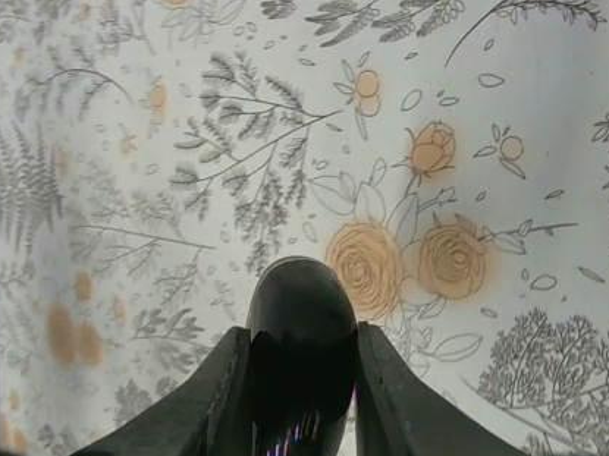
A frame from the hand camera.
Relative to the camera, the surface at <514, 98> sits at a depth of 20 cm.
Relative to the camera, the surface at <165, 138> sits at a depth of 34 cm.
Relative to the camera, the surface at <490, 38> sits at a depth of 21 cm.
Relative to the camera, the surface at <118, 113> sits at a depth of 37 cm.
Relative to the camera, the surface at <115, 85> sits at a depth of 37 cm.
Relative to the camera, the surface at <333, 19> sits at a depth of 25 cm.
